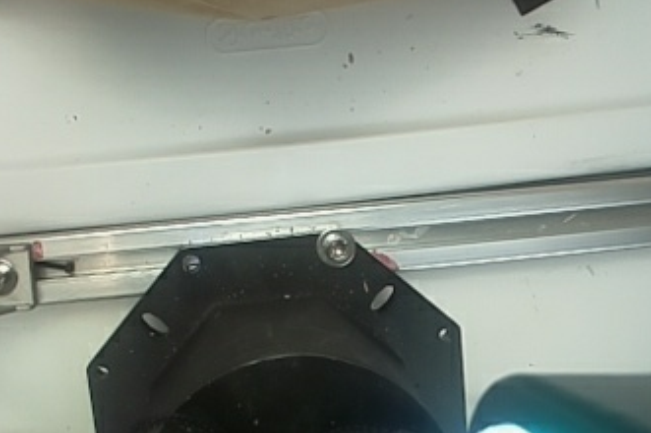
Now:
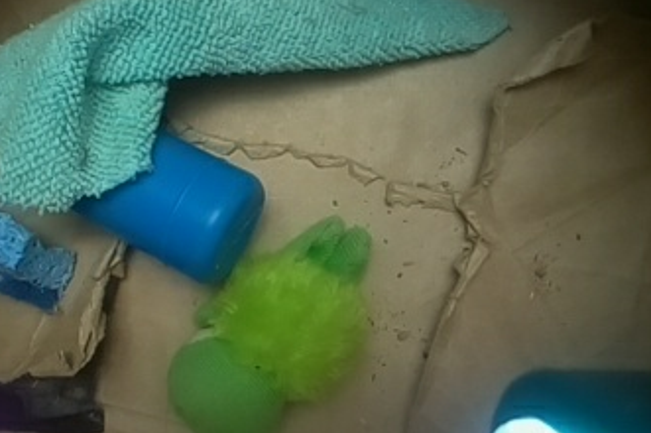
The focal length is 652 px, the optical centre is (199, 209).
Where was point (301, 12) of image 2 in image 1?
out of view
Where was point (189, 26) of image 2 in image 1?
out of view
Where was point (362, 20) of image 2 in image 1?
out of view
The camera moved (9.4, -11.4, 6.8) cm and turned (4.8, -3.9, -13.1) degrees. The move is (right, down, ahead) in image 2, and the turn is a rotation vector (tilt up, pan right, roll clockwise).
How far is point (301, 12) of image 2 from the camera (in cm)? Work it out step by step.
Same point in image 1: out of view, so can't triangulate
Estimated depth ≈ 19.3 cm
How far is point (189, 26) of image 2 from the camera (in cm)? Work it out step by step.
Same point in image 1: out of view, so can't triangulate
Estimated depth ≈ 18.3 cm
